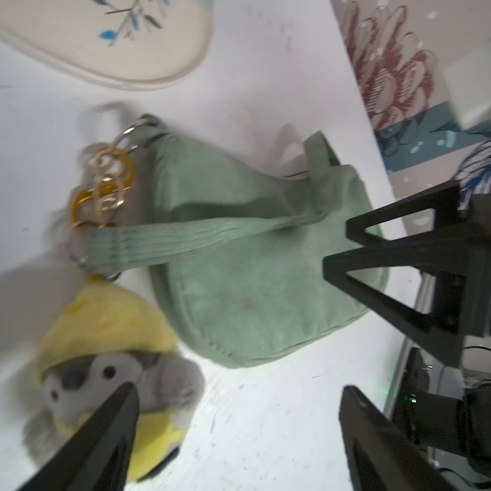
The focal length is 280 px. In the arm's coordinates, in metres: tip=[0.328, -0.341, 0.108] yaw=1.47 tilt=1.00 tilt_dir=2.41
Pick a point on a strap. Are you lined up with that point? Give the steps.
Strap: pixel (138, 246)
Going straight down, the gripper lands at: (194, 382)
Error right in the image ≈ -0.017 m
Error up in the image ≈ 0.059 m
Image right, in the arm's axes = (cos(yaw), sin(yaw)) = (cos(1.47), sin(1.47)) = (0.101, 0.995)
Image up, in the arm's axes = (-sin(yaw), cos(yaw)) = (-0.995, 0.101)
Move = error right · image right + error up · image up = -0.017 · (0.101, 0.995) + 0.059 · (-0.995, 0.101) = (-0.060, -0.011) m
New position = tip + move = (0.328, -0.341) + (-0.060, -0.011) = (0.268, -0.352) m
Length of the move = √((-0.060)² + (-0.011)²) = 0.061 m
Lined up (within 0.02 m)? 0.061 ≥ 0.02, so no
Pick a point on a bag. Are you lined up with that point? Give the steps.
Bag: pixel (242, 234)
Going straight down, the gripper lands at: (194, 382)
Error right in the image ≈ 0.049 m
Error up in the image ≈ 0.076 m
Image right, in the arm's axes = (cos(yaw), sin(yaw)) = (cos(1.47), sin(1.47)) = (0.101, 0.995)
Image up, in the arm's axes = (-sin(yaw), cos(yaw)) = (-0.995, 0.101)
Move = error right · image right + error up · image up = 0.049 · (0.101, 0.995) + 0.076 · (-0.995, 0.101) = (-0.071, 0.056) m
New position = tip + move = (0.328, -0.341) + (-0.071, 0.056) = (0.257, -0.285) m
Length of the move = √((-0.071)² + 0.056²) = 0.090 m
Lined up (within 0.02 m)? 0.090 ≥ 0.02, so no
